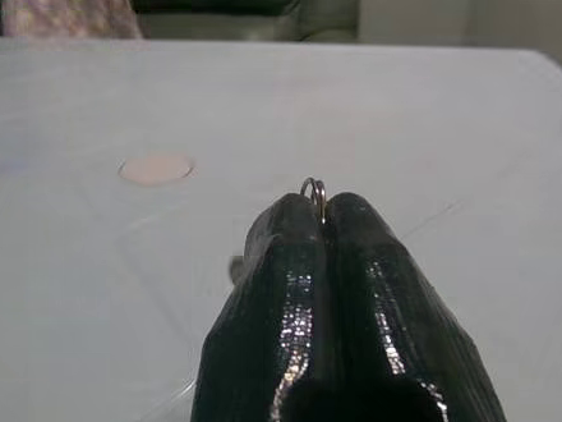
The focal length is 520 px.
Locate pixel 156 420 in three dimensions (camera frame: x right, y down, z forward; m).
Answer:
(-0.042, 0.070, 0.176)

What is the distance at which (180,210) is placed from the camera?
0.293m

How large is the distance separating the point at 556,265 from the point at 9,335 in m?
0.250

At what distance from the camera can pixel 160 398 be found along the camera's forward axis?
18.4 cm

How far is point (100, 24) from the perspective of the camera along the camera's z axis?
1138 millimetres

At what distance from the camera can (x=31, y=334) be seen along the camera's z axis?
0.207 metres

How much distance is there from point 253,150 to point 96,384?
214mm

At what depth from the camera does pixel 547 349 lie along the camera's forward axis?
8.26 inches

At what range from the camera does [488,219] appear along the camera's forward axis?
0.971 ft

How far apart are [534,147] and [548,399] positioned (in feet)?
0.811

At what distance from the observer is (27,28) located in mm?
1038

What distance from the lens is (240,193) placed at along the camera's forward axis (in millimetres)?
311

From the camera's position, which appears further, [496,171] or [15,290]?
[496,171]

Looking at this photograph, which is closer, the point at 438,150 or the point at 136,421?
the point at 136,421

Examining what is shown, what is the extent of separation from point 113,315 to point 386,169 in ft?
0.670

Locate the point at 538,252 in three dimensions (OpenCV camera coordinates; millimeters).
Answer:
(131, 21, 268)

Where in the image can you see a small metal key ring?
(314, 186)

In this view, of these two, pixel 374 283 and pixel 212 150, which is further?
pixel 212 150
